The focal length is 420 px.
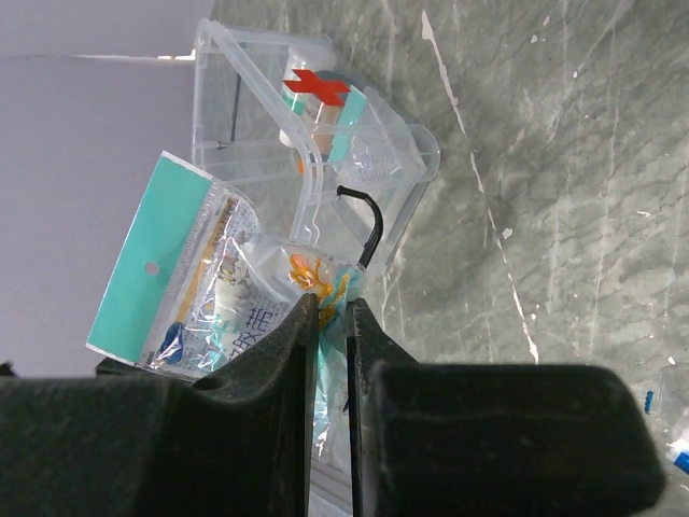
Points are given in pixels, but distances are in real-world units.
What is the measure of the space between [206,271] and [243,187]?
0.32 metres

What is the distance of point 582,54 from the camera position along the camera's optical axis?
230 millimetres

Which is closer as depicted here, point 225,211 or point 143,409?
point 143,409

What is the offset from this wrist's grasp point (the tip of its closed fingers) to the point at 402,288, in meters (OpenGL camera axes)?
(0.050, -0.014, -0.252)

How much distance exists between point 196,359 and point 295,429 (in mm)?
79

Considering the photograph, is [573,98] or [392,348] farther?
[573,98]

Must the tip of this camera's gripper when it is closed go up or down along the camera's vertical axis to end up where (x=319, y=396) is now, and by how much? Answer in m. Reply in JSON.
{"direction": "down", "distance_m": 0.032}

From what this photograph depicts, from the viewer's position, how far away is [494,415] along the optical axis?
0.03 m

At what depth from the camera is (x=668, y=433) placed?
233 millimetres

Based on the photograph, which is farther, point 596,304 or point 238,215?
point 596,304

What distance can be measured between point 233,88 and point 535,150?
12.08 inches

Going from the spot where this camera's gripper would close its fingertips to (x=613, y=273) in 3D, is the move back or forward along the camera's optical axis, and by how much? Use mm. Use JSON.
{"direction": "forward", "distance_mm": 91}

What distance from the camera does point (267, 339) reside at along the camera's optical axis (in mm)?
102

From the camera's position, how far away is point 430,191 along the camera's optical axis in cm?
34.6

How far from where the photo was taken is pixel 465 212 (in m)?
0.32

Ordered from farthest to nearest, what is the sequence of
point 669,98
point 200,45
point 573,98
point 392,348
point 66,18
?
1. point 66,18
2. point 200,45
3. point 573,98
4. point 669,98
5. point 392,348

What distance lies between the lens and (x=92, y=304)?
0.62m

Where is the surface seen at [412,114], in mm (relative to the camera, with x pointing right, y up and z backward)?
(49, 114, -343)

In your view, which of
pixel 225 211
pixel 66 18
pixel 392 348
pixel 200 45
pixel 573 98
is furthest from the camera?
pixel 66 18

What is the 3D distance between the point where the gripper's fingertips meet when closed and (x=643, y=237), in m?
0.18

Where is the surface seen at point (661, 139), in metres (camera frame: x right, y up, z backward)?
(0.154, 0.058, -0.209)

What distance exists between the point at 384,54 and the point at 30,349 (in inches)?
23.31

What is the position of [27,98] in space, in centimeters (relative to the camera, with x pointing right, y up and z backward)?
(-49.0, 23.6, -63.1)

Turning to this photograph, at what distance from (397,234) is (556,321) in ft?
0.52

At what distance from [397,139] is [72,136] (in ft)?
1.93

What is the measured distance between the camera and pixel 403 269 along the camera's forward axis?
1.295ft

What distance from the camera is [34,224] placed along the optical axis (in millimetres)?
602
